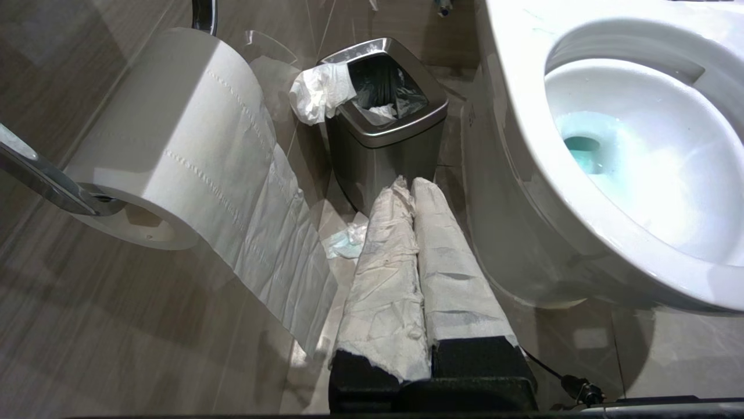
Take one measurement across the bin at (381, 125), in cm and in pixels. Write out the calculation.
Actual size ~ 22.0 cm
Edge pixels: (327, 133), (445, 117)
Size in pixels = sqrt((445 - 327)**2 + (133 - 117)**2) = 119 px
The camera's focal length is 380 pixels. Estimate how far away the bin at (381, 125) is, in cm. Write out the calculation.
Depth = focal length * actual size / size in pixels = 380 * 22.0 / 119 = 70.3 cm
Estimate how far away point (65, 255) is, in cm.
22.8
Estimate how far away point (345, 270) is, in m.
0.81
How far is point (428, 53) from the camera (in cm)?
109.6
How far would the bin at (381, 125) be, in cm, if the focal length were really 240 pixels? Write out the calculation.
Depth = focal length * actual size / size in pixels = 240 * 22.0 / 119 = 44.4 cm
